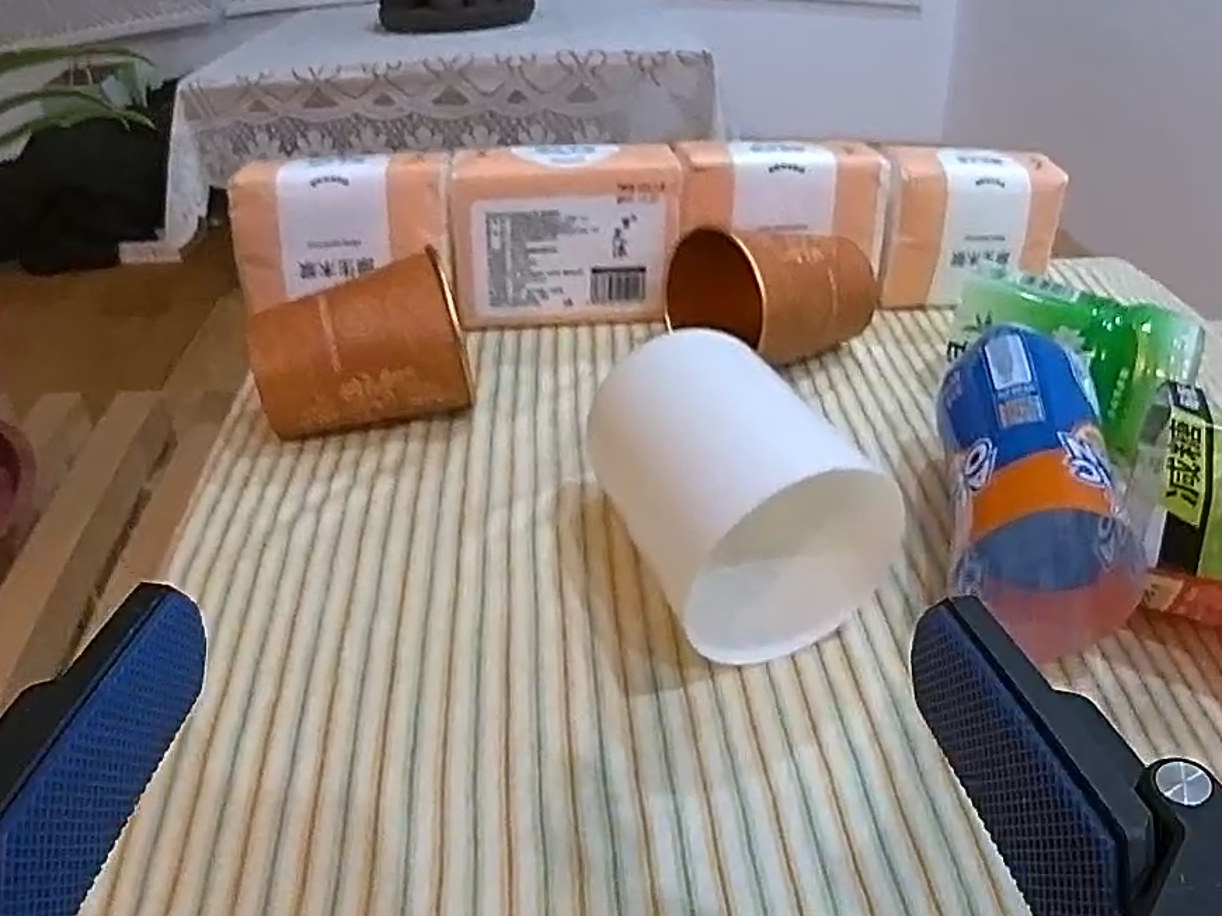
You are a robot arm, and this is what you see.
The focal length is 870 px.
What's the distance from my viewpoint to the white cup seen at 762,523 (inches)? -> around 8.7in
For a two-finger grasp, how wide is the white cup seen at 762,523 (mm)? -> around 66mm
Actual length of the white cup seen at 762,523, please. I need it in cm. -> around 11.2cm
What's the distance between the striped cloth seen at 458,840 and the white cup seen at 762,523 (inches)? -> around 4.6in
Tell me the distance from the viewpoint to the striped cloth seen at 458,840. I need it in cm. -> around 19.7cm
